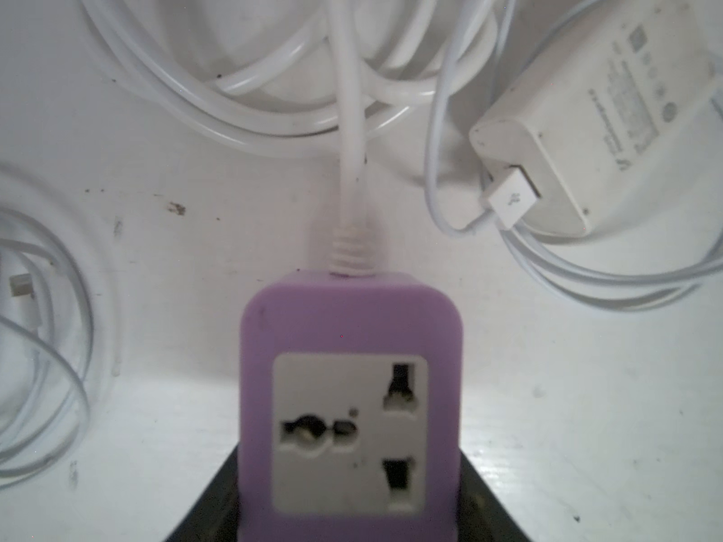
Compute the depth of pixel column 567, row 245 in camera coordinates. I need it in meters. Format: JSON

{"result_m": 0.124}

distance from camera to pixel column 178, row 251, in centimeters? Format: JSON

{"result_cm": 11.4}

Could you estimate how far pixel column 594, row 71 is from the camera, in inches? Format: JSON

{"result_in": 3.5}

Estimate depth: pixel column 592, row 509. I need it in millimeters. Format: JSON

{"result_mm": 134}

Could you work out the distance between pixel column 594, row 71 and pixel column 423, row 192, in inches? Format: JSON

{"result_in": 2.2}

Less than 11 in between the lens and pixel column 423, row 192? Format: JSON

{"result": true}

